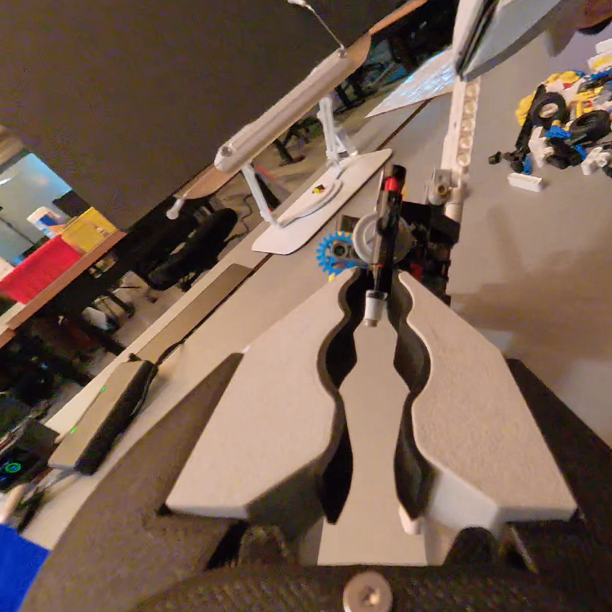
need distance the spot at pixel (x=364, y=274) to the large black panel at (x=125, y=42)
Around 19.0 inches.

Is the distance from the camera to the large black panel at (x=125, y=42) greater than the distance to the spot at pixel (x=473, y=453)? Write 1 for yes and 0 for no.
1

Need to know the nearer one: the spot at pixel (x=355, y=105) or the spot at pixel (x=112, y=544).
The spot at pixel (x=112, y=544) is the nearer one.

